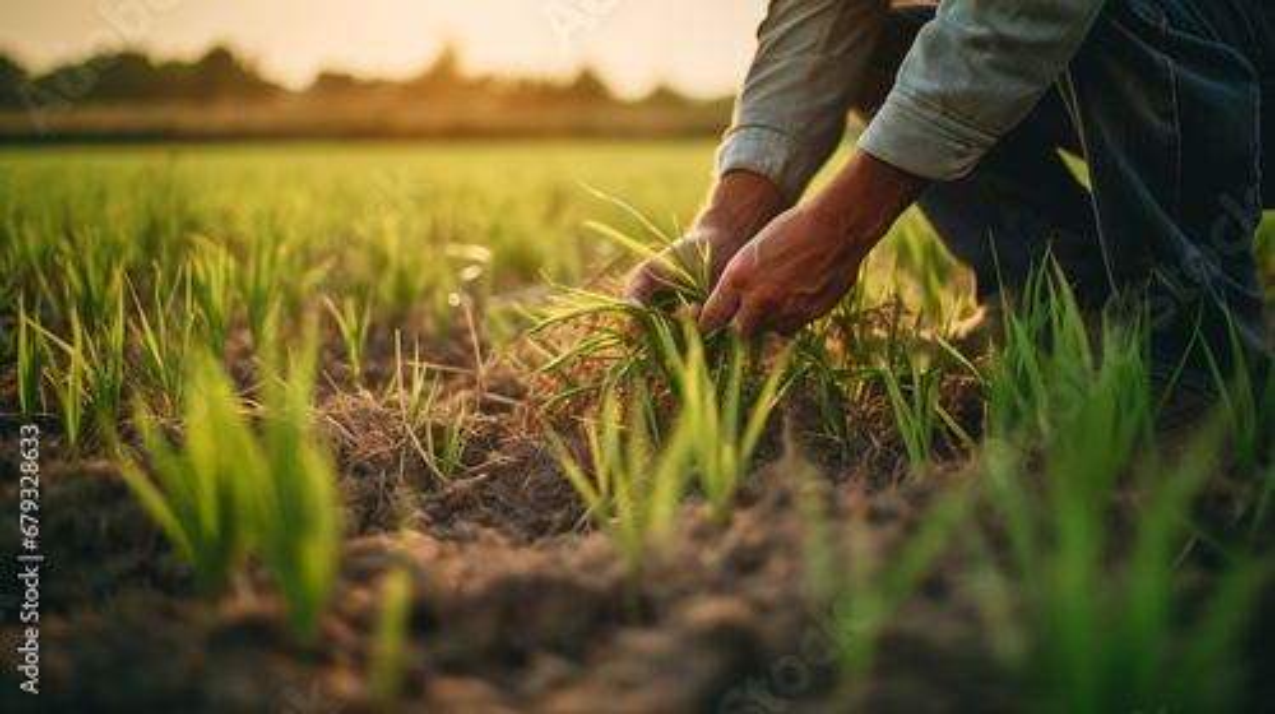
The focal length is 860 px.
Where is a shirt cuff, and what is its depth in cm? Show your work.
Position in the image: (924, 138)
Edge pixels: (870, 123), (983, 154)
Size in pixels = sqrt((983 - 870)^2 + (154 - 123)^2) = 117 px
Actual size: about 10.3 cm
Distance from the camera = focal length * actual size / size in pixels = 860 * 10.3 / 117 = 75.7 cm
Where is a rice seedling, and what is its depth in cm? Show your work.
Position in the image: (294, 498)
Edge pixels: (304, 648), (307, 340)
Size in pixels = sqrt((307 - 304)^2 + (648 - 340)^2) = 308 px
Actual size: about 17.1 cm
Distance from the camera = focal length * actual size / size in pixels = 860 * 17.1 / 308 = 47.7 cm
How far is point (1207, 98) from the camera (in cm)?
79.1
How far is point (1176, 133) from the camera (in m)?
0.801
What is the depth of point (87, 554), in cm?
59.8
